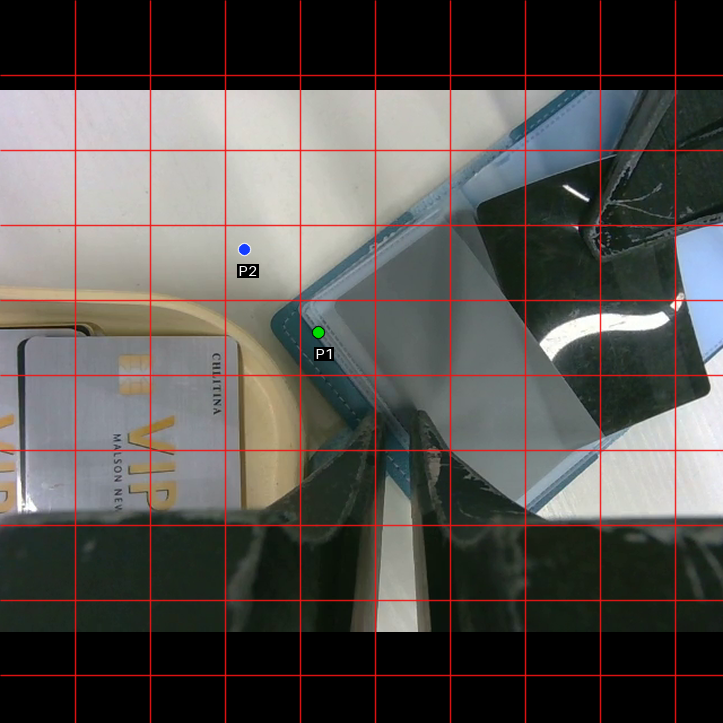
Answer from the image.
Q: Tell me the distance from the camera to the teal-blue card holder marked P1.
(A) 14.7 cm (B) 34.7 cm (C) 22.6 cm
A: A
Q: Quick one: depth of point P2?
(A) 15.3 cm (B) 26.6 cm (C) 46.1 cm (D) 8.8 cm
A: A
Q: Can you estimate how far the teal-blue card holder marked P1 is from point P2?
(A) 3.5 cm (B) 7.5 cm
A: A
